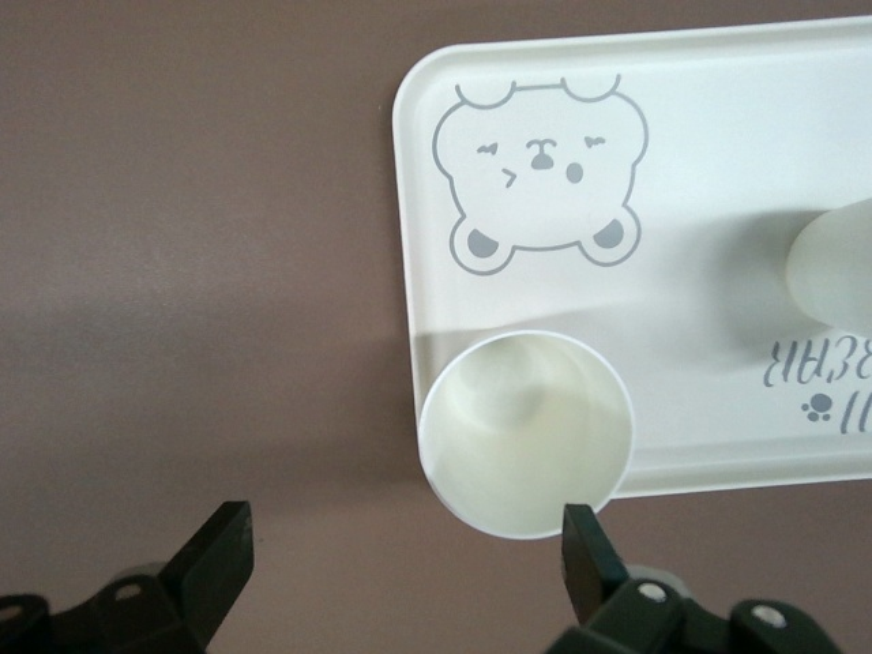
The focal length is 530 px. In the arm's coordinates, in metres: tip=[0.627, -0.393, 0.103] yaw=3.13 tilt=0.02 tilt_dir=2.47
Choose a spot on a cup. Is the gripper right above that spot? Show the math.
Cup: at (831, 252)
Going straight down, the gripper lands at: (416, 432)
Offset right in the picture: about 0.185 m
Offset up in the picture: about 0.087 m
Picture right, in the arm's axes = (cos(yaw), sin(yaw)) = (cos(3.13), sin(3.13)) = (-1.000, 0.012)
Picture up, in the arm's axes = (-sin(yaw), cos(yaw)) = (-0.012, -1.000)
Move = offset right * picture right + offset up * picture up = 0.185 * (-1.000, 0.012) + 0.087 * (-0.012, -1.000) = (-0.186, -0.085) m
New position = tip + move = (0.627, -0.393) + (-0.186, -0.085) = (0.441, -0.478) m
Length of the move = sqrt((-0.186)^2 + (-0.085)^2) = 0.205 m
Lined up (within 0.02 m)? 0.205 >= 0.02, so no
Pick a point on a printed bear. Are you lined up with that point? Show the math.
Printed bear: at (537, 162)
Going straight down, the gripper lands at: (416, 432)
Offset right in the picture: about 0.061 m
Offset up in the picture: about 0.134 m
Picture right, in the arm's axes = (cos(yaw), sin(yaw)) = (cos(3.13), sin(3.13)) = (-1.000, 0.012)
Picture up, in the arm's axes = (-sin(yaw), cos(yaw)) = (-0.012, -1.000)
Move = offset right * picture right + offset up * picture up = 0.061 * (-1.000, 0.012) + 0.134 * (-0.012, -1.000) = (-0.063, -0.133) m
New position = tip + move = (0.627, -0.393) + (-0.063, -0.133) = (0.564, -0.526) m
Length of the move = sqrt((-0.063)^2 + (-0.133)^2) = 0.147 m
Lined up (within 0.02 m)? 0.147 >= 0.02, so no
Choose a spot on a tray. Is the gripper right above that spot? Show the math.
Tray: at (609, 191)
Going straight down, the gripper lands at: (416, 432)
Offset right in the picture: about 0.097 m
Offset up in the picture: about 0.120 m
Picture right, in the arm's axes = (cos(yaw), sin(yaw)) = (cos(3.13), sin(3.13)) = (-1.000, 0.012)
Picture up, in the arm's axes = (-sin(yaw), cos(yaw)) = (-0.012, -1.000)
Move = offset right * picture right + offset up * picture up = 0.097 * (-1.000, 0.012) + 0.120 * (-0.012, -1.000) = (-0.098, -0.119) m
New position = tip + move = (0.627, -0.393) + (-0.098, -0.119) = (0.529, -0.512) m
Length of the move = sqrt((-0.098)^2 + (-0.119)^2) = 0.154 m
Lined up (within 0.02 m)? 0.154 >= 0.02, so no
